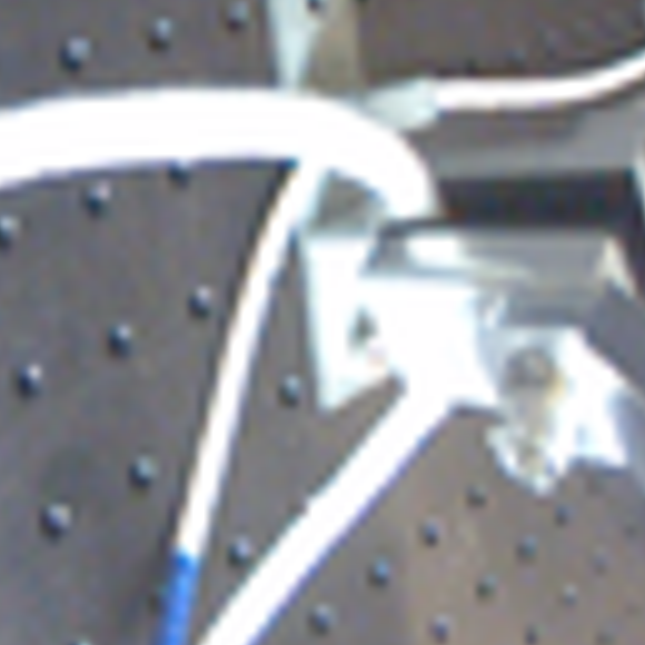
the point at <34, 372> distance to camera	23 centimeters
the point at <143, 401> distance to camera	25 centimeters
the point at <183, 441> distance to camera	26 centimeters
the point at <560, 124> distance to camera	38 centimeters
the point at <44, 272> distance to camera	23 centimeters
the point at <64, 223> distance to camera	23 centimeters
